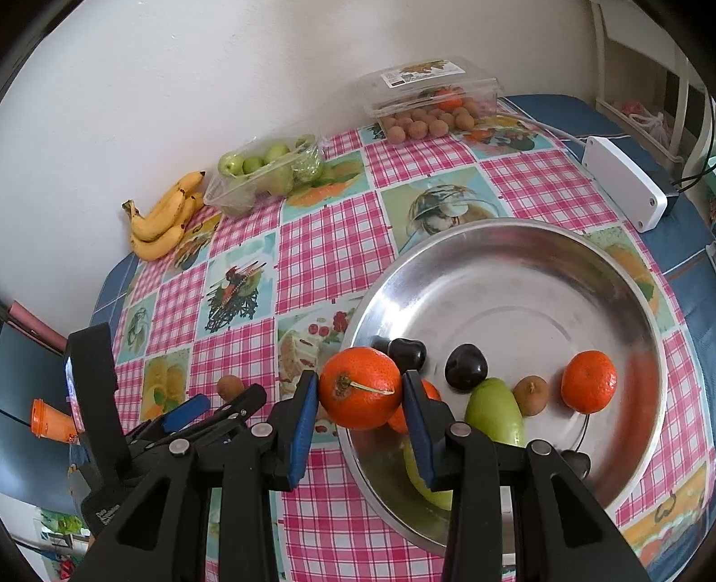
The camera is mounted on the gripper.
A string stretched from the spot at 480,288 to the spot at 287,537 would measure 25.0 cm.
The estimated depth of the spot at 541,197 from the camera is 22.4 cm.
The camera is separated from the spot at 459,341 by 18.9 cm.
